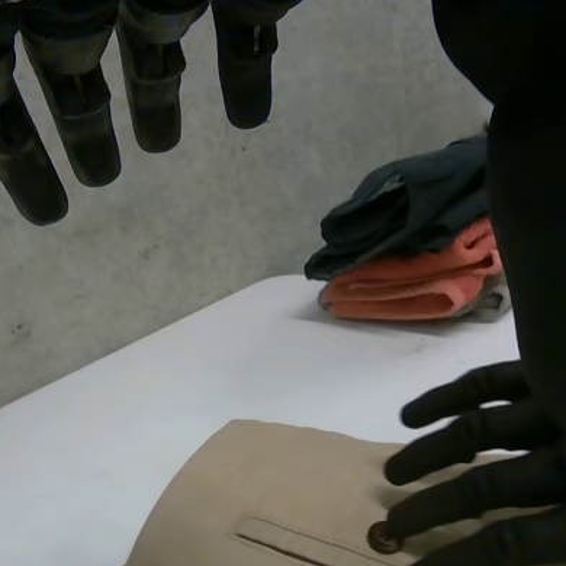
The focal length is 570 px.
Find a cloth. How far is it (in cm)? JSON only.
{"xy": [412, 205], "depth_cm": 50.3}
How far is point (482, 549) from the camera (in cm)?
21.7
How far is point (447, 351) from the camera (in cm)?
53.7
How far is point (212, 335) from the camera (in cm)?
72.6
